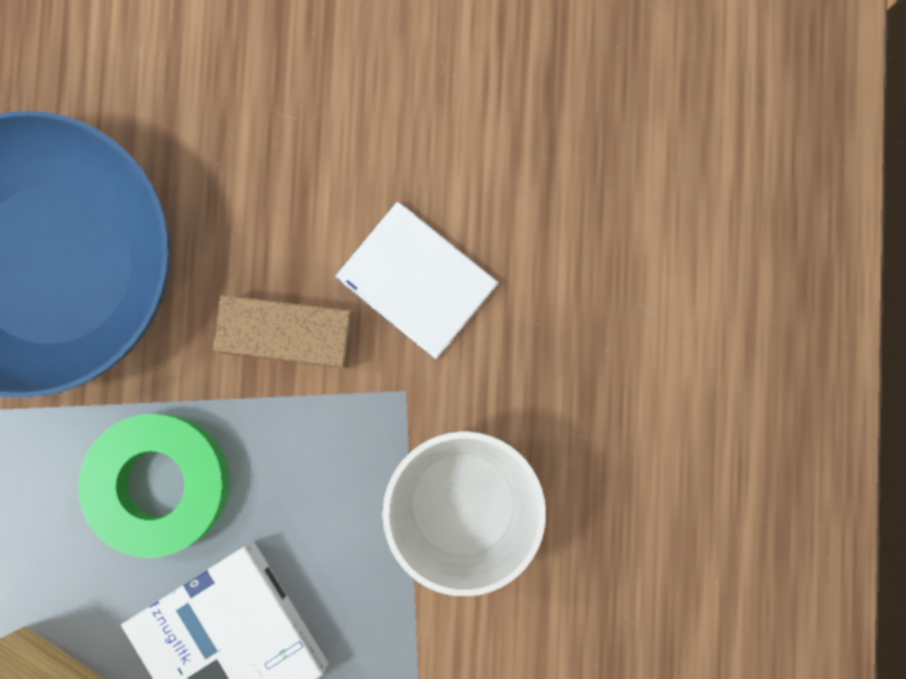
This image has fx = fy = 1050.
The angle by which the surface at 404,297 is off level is 0 deg.
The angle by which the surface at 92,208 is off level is 0 deg.
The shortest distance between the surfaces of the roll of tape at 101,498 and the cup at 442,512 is 7.9 cm.
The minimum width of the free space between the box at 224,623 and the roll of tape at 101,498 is 1.4 cm.
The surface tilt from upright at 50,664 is 0 deg.
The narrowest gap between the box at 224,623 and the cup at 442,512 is 6.0 cm.
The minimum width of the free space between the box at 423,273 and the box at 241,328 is 0.8 cm.
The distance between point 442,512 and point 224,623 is 11.1 cm.
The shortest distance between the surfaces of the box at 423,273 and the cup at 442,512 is 4.1 cm.
